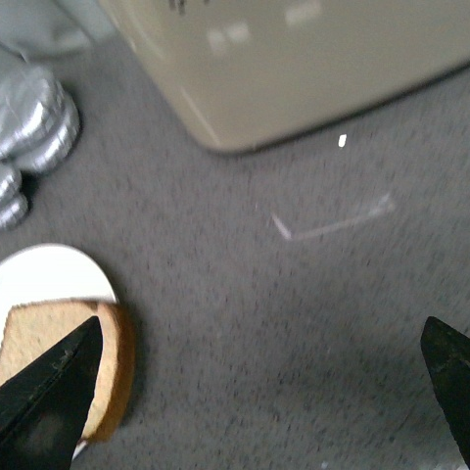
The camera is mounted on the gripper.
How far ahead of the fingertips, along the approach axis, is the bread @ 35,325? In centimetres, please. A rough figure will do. 15 centimetres
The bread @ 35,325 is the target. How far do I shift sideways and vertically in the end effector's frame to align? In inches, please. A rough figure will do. left 6 inches, down 6 inches
